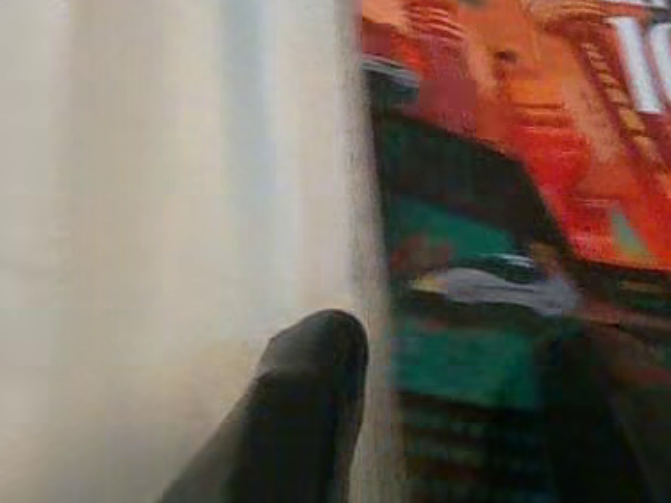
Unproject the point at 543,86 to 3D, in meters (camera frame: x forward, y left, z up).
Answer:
(0.127, -0.037, 0.029)

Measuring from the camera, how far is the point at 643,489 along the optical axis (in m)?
0.06

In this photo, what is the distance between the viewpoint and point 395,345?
10.8 centimetres

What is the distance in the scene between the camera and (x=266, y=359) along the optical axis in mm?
86

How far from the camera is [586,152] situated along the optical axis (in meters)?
0.12

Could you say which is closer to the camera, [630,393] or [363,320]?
[630,393]

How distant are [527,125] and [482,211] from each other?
0.02m

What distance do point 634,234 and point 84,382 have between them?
0.292ft

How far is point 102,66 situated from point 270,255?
0.158ft

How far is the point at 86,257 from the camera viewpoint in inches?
4.60

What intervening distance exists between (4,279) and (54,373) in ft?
0.06

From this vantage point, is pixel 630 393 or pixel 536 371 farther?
pixel 536 371

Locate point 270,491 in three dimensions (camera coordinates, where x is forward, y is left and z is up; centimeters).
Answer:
(6.2, 0.6, -2.1)

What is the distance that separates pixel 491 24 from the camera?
0.447 ft

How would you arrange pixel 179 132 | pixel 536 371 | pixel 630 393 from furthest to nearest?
pixel 179 132
pixel 536 371
pixel 630 393

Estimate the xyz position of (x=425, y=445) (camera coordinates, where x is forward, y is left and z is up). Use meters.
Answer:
(0.099, -0.013, -0.027)

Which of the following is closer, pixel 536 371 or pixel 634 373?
pixel 634 373

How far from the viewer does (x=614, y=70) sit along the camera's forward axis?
13.1cm

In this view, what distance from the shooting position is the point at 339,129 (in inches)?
4.92

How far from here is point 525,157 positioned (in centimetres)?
12.0

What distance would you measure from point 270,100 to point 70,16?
4.0 cm

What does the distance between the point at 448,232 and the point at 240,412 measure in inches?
2.18

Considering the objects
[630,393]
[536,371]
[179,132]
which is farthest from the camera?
[179,132]
